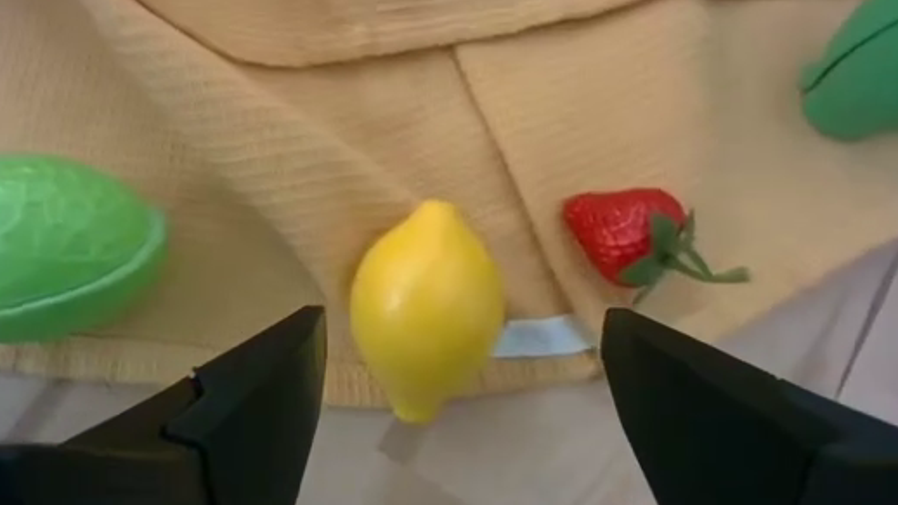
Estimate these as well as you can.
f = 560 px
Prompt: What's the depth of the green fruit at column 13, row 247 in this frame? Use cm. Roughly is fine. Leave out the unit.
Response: 13

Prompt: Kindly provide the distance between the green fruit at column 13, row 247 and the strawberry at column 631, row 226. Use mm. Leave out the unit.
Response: 162

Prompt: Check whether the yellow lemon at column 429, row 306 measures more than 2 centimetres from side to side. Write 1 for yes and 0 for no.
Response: 1

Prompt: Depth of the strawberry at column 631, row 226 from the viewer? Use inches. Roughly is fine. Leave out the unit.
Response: 7

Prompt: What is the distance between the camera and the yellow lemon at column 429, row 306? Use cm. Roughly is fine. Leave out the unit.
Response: 15

